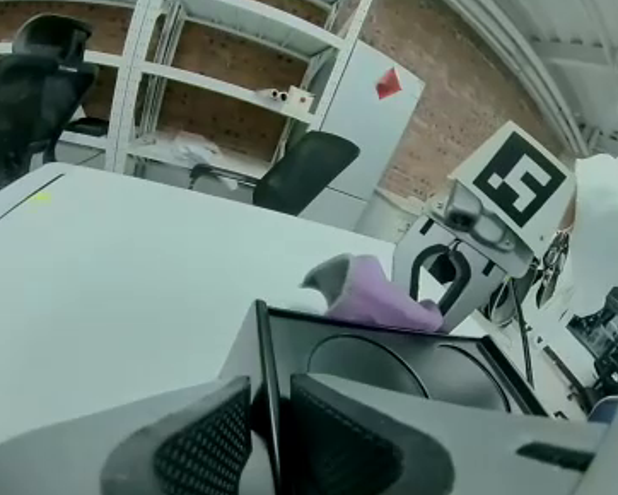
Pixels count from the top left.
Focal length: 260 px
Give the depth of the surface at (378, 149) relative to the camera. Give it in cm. 164.5 centimetres.
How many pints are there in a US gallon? Eight pints
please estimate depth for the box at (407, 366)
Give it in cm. It's about 15.0 centimetres away.
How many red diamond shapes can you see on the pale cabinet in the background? One
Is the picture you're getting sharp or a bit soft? It's a bit soft and lacking in fine detail, though the scene is brightly lit.
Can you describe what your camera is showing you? My gripper is at the edge of a black, box-like object beside a white surface, with a purple and grey item and another gripper-like device bearing a black-and-white marker beyond it, and shelves, chairs and a brick wall in the background.
